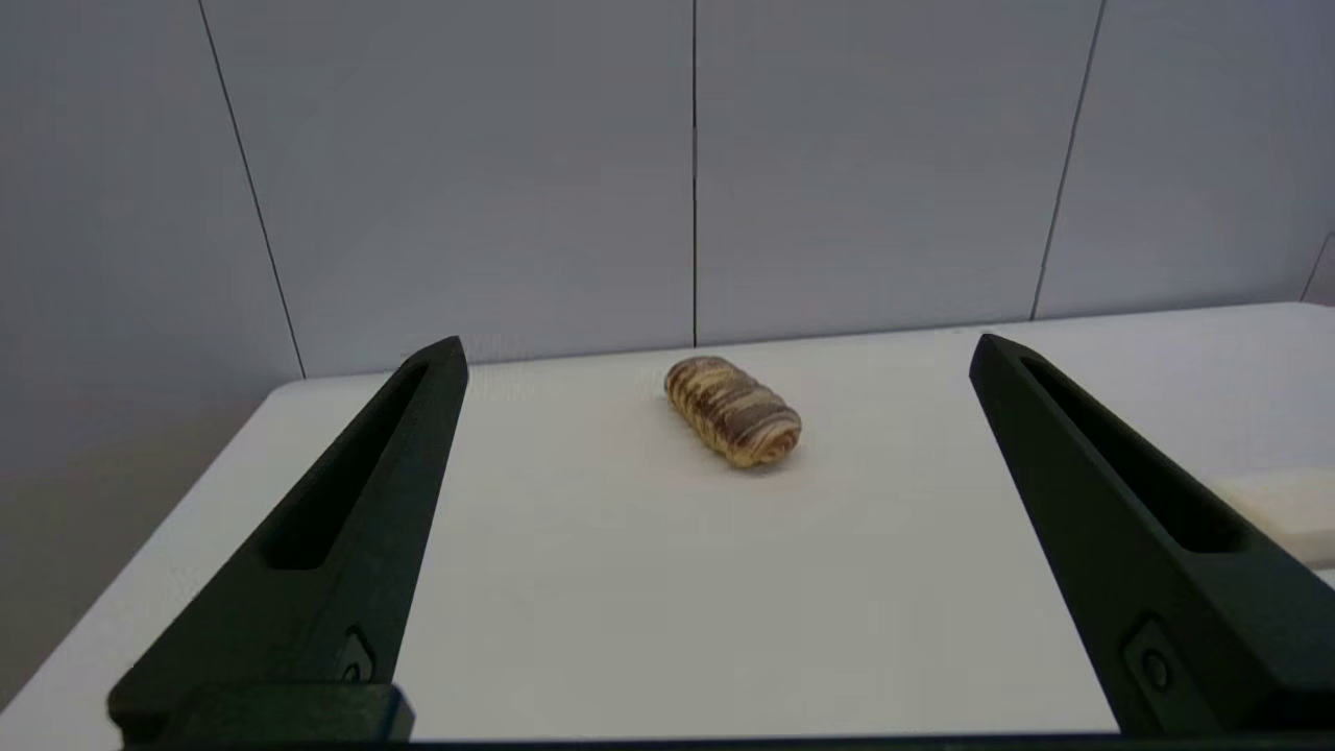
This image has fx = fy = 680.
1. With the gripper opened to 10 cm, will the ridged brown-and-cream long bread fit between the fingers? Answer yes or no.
yes
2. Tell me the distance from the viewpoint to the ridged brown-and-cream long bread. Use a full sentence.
As far as I can tell, the ridged brown-and-cream long bread is 51.9 cm from the camera.
